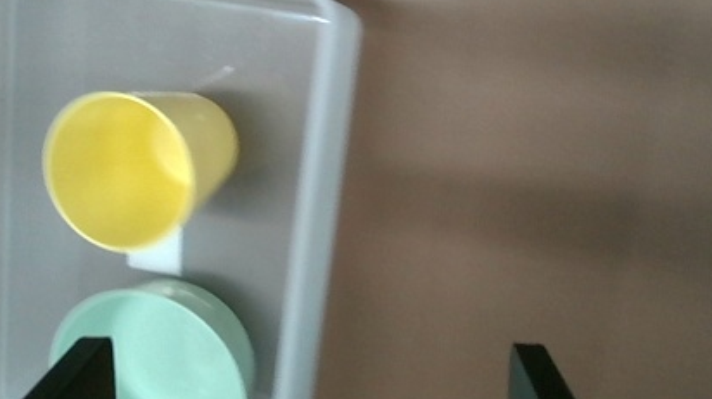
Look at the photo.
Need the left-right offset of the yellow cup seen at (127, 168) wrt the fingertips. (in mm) Left by 115 mm.
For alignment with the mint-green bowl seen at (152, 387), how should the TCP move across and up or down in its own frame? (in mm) Left by 121 mm / down by 128 mm.
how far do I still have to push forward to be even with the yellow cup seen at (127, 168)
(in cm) 20.3 cm.
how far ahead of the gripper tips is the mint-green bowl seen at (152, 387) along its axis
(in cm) 25.3 cm.
